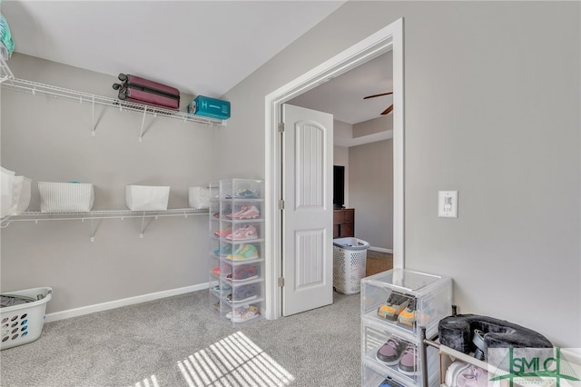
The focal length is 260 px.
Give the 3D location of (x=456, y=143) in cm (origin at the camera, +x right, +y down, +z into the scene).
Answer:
(75, -22, 118)

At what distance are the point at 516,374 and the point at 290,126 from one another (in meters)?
2.21

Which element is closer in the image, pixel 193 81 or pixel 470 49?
pixel 470 49

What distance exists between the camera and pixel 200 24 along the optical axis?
193 centimetres

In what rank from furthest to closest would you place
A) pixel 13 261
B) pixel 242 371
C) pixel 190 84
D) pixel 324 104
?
pixel 324 104
pixel 190 84
pixel 13 261
pixel 242 371

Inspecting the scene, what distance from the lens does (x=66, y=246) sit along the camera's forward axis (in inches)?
97.3

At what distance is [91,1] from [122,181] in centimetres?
159

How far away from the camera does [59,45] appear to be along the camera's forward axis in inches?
85.7

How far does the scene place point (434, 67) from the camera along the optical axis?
4.12 feet

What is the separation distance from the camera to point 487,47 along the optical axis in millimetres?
1087

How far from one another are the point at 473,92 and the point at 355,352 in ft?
5.73

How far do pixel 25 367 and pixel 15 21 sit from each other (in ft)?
7.81

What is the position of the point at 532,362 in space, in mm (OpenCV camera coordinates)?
(718, 500, 777)

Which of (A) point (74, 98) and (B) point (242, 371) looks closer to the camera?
(B) point (242, 371)

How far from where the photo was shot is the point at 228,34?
204 cm

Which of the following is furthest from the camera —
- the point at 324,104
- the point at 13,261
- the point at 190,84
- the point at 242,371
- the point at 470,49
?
the point at 324,104

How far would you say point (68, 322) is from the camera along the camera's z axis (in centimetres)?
234

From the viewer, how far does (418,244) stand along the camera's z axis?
1324mm

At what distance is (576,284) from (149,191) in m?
2.91

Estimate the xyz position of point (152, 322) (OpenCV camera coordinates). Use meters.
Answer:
(-1.25, 1.16, 2.36)

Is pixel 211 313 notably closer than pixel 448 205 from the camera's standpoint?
No

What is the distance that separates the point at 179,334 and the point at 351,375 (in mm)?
1390

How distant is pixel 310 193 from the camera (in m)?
2.67
